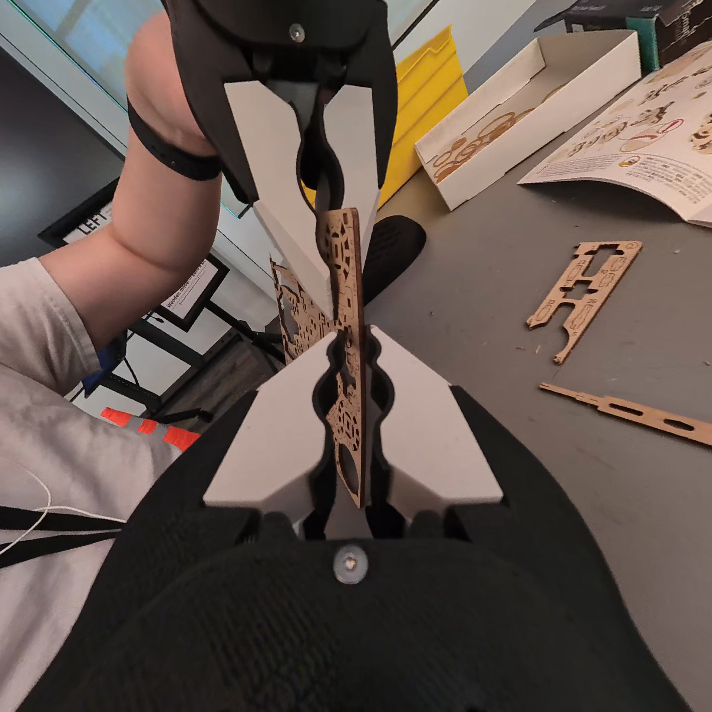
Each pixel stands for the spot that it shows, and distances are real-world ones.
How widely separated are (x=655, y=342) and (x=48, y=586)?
386 mm

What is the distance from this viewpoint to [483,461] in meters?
0.072

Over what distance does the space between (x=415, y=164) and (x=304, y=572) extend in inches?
20.43

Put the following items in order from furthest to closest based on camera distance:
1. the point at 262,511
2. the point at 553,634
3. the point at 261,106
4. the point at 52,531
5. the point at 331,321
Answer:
the point at 52,531
the point at 331,321
the point at 261,106
the point at 262,511
the point at 553,634

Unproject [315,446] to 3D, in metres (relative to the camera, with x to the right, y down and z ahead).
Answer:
(-0.010, 0.023, 0.076)

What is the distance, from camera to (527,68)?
0.366 metres

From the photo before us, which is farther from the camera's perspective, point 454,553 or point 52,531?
point 52,531

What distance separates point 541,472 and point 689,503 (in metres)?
0.081

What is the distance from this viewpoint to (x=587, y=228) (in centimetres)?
19.4

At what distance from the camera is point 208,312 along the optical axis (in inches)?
106.25

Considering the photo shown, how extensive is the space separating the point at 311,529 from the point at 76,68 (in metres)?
3.138

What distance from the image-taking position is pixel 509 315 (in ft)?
0.641

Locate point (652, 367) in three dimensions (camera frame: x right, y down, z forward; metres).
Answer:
(0.129, 0.005, 0.130)

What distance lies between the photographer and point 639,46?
0.239 meters

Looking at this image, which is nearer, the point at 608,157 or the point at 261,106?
the point at 261,106

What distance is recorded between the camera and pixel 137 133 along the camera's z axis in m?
0.213

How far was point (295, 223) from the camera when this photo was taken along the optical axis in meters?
0.133
